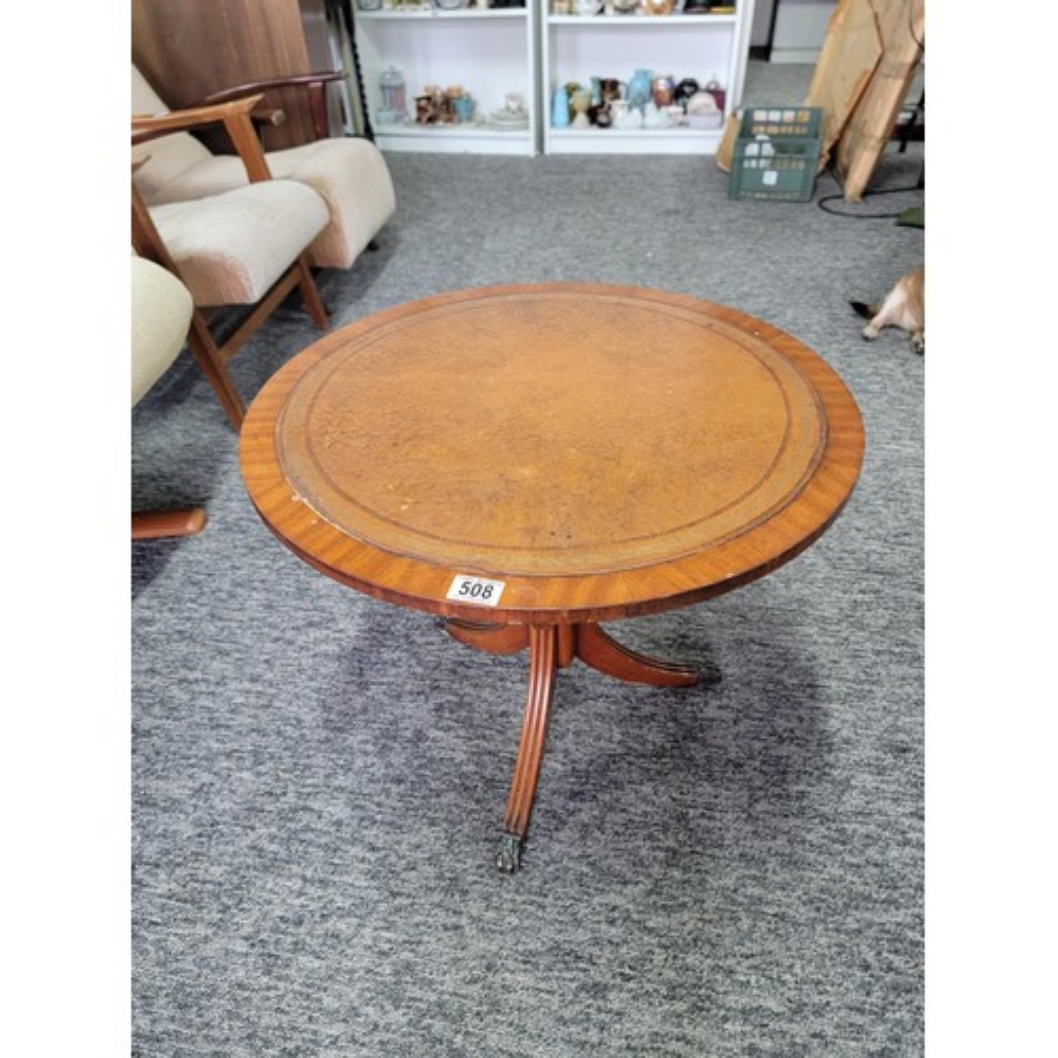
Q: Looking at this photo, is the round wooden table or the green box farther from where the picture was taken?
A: green box
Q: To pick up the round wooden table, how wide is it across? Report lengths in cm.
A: 75
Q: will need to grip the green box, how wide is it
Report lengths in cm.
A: 30
